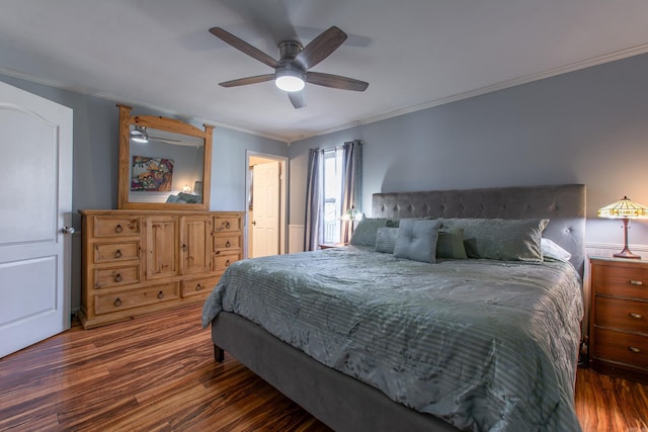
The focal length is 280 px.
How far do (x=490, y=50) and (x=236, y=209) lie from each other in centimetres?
374

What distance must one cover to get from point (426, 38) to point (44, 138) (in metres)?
3.37

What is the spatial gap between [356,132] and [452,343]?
3.59m

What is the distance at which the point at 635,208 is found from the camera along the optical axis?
2062mm

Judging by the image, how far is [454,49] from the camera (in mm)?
2285

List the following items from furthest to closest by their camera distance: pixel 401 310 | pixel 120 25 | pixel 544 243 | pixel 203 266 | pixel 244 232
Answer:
pixel 244 232 → pixel 203 266 → pixel 544 243 → pixel 120 25 → pixel 401 310

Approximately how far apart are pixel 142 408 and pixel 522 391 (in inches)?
76.5

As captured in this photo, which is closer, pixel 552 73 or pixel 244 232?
pixel 552 73

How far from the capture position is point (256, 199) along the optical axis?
5.78m

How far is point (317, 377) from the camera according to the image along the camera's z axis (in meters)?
1.41

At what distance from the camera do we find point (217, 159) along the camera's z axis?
13.9ft

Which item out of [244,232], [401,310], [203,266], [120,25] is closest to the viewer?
[401,310]

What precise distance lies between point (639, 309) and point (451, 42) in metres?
2.36

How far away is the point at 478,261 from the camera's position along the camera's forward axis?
228 centimetres

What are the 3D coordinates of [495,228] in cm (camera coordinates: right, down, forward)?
(149, 11, 245)

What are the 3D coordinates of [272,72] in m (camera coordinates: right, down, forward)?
(-0.49, -1.39, 2.73)

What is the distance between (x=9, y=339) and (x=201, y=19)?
2883mm

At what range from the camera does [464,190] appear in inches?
121

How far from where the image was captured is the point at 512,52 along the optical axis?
2.32 meters

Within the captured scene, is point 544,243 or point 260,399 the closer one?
point 260,399

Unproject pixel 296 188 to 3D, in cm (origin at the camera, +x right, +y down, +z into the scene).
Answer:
(-50, -49, 508)

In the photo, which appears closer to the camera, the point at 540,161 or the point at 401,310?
the point at 401,310

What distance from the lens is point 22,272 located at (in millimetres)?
2367
